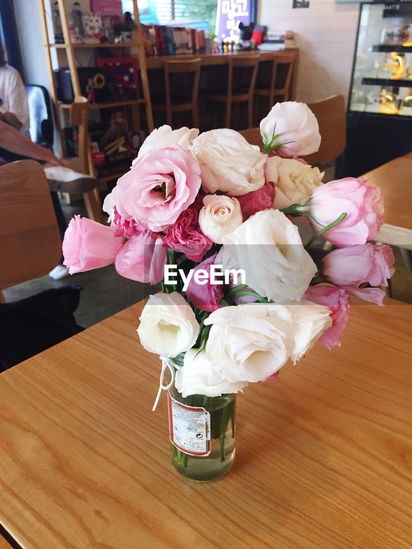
Determine whether the bouquet of flowers or the glass bottle vase is closer to the camera. Use a full sentence.
For the bouquet of flowers versus the glass bottle vase, closer to the camera is the bouquet of flowers.

What's the distance from my viewpoint to the cream colored rose located at (271, 256)? (Unit: centimeters) Use a full sentence.
The cream colored rose located at (271, 256) is at a depth of 55.0 cm.

Out of the surface at (29, 374) and the pink rose located at (158, 188), which one is the farther away? Use a full sentence.
Checking the surface at (29, 374) against the pink rose located at (158, 188), the farther from the camera turns out to be the surface at (29, 374).

Would the surface at (160, 181) be more than 31 cm from the camera in this shot?
yes

